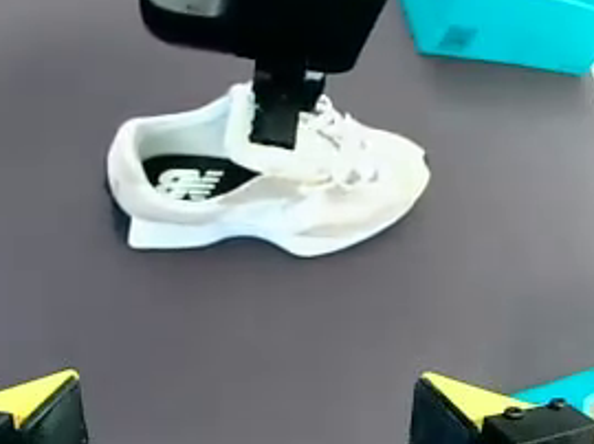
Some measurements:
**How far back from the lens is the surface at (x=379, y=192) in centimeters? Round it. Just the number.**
40

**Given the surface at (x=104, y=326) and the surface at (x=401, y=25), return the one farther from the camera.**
surface at (x=401, y=25)

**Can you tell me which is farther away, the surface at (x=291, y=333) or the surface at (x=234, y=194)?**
surface at (x=291, y=333)

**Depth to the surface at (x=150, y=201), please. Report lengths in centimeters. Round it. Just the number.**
33

